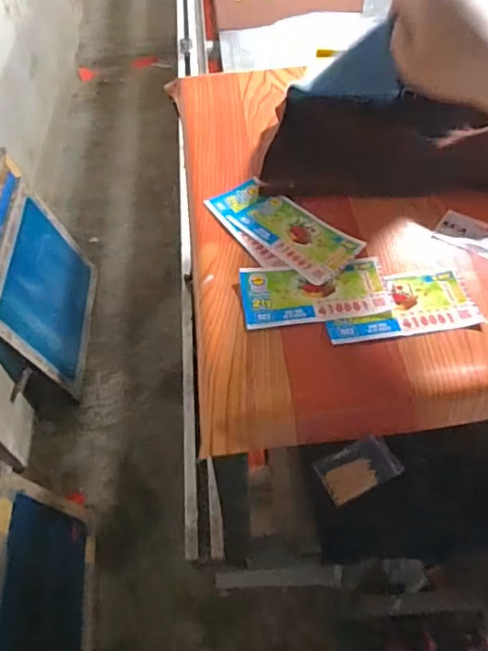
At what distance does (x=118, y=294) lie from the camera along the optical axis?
2159mm

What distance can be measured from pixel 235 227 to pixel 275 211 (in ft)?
0.146

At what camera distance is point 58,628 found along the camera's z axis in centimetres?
132.6

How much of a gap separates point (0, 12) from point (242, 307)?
87.66 inches

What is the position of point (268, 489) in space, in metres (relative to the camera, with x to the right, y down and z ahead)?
(0.036, 0.240, 0.802)

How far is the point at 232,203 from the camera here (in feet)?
1.745

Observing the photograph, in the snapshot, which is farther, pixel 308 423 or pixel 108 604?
pixel 108 604

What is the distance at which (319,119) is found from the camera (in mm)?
543

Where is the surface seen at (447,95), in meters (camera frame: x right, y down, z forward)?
(0.157, -0.178, 0.408)

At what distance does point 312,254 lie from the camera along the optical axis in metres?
0.485

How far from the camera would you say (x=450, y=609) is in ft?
4.538

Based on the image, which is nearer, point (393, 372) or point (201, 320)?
point (393, 372)

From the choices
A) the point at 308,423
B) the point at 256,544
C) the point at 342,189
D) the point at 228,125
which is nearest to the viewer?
the point at 308,423

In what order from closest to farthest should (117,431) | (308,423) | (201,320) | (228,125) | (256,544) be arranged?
(308,423), (201,320), (228,125), (256,544), (117,431)

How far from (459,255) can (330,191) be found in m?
0.151

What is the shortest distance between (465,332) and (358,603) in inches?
44.58

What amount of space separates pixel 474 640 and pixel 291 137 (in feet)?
4.498

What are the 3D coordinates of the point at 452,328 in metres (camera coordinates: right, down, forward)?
(0.167, 0.001, 0.433)

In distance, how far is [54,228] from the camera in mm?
1914

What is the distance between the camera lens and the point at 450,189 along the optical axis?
53.2cm

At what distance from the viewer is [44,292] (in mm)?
1751

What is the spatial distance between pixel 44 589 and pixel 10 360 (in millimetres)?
624

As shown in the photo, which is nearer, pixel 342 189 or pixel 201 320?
pixel 201 320
